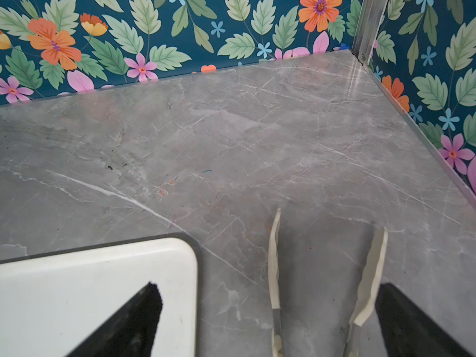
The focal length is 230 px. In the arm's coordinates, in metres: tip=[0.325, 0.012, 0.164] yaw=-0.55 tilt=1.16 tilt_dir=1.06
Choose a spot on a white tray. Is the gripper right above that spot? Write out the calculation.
White tray: pixel (6, 317)
Spot straight below the gripper: (277, 333)
Error right in the image ≈ -0.268 m
Error up in the image ≈ 0.016 m
Image right, in the arm's axes = (cos(yaw), sin(yaw)) = (cos(-0.55), sin(-0.55)) = (0.853, -0.523)
Image up, in the arm's axes = (-sin(yaw), cos(yaw)) = (0.523, 0.853)
Move = error right × image right + error up × image up = -0.268 × (0.853, -0.523) + 0.016 × (0.523, 0.853) = (-0.220, 0.154) m
Goal = tip + move = (0.325, 0.012) + (-0.220, 0.154) = (0.105, 0.166) m
Distance to move = √((-0.220)² + 0.154²) = 0.269 m
Lined up (within 0.02 m)? 0.269 ≥ 0.02, so no
